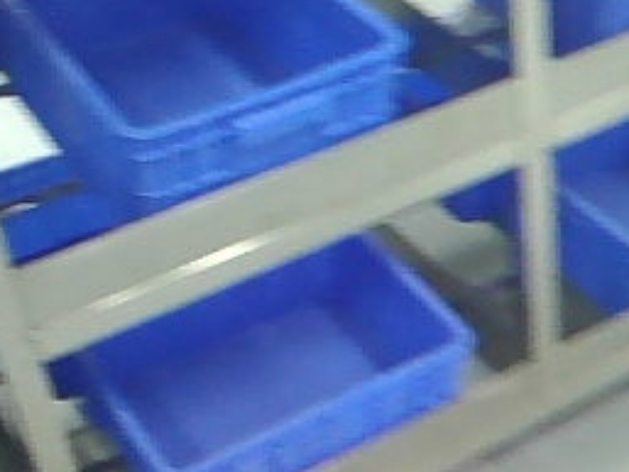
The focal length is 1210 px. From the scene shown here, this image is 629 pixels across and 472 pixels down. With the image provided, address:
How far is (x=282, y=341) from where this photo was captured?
1.612 m

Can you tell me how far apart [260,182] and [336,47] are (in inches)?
8.04

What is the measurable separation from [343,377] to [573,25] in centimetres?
52.0

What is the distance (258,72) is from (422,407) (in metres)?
0.436

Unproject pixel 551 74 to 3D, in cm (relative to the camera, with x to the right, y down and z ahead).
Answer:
(25.1, -17.1, 129.2)

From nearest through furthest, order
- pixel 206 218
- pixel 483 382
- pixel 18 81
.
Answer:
pixel 206 218 → pixel 18 81 → pixel 483 382

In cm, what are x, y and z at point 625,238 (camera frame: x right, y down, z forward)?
(39.5, 0.3, 154.6)

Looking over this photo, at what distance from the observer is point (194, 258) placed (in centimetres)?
117.0

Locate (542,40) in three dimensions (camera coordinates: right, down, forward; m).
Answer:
(0.238, -0.205, 1.278)

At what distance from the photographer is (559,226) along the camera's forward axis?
1.646m

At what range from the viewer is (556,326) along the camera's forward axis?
1567 mm

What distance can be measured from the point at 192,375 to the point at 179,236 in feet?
1.510

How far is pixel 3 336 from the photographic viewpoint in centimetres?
109.4

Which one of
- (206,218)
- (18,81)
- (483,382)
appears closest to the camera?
(206,218)

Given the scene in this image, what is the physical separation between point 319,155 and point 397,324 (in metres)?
0.400

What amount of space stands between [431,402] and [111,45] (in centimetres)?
57.5

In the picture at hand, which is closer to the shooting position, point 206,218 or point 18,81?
point 206,218

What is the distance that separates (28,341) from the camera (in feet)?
3.645

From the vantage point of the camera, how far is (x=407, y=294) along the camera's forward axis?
1.492 m

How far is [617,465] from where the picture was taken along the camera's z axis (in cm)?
158.7

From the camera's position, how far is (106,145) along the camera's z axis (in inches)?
45.54

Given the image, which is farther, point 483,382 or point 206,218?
point 483,382
